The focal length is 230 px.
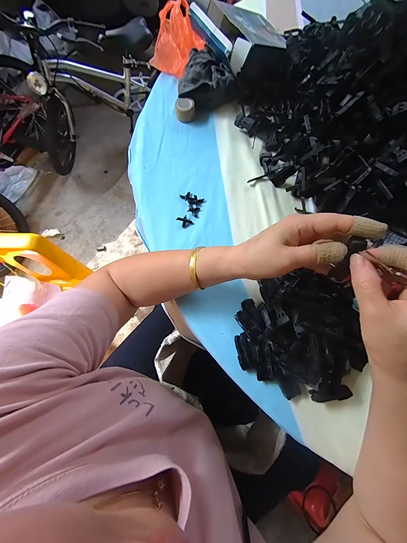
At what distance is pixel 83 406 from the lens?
20.3 centimetres

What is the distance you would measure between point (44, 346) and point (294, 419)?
0.298 metres

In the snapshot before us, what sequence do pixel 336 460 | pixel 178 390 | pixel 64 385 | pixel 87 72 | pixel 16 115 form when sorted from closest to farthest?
pixel 64 385 → pixel 336 460 → pixel 178 390 → pixel 87 72 → pixel 16 115

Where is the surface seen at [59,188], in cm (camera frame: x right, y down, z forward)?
(-92.2, -53.5, 150.6)

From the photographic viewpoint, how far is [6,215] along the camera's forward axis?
1.307 meters

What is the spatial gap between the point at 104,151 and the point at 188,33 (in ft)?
4.280

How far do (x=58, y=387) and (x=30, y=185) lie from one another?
5.857 feet

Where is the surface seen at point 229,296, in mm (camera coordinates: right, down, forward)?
(39, 37, 353)

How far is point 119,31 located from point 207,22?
96.9cm

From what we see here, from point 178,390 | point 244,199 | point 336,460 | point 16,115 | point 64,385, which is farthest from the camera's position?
point 16,115

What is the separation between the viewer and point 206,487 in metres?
0.226

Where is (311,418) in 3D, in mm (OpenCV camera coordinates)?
(138, 188, 301)

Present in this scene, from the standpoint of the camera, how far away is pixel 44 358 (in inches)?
7.98

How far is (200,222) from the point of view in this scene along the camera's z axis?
1.292 feet

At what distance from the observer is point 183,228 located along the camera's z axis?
39.1 centimetres

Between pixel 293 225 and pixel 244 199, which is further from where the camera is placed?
pixel 244 199

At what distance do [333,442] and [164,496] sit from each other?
216 mm

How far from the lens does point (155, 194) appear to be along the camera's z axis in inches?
16.48

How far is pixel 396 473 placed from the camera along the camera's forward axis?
0.729ft

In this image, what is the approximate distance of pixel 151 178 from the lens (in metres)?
0.429

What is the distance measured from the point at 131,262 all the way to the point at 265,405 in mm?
262

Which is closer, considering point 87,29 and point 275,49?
point 275,49

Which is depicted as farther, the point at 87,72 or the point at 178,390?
the point at 87,72
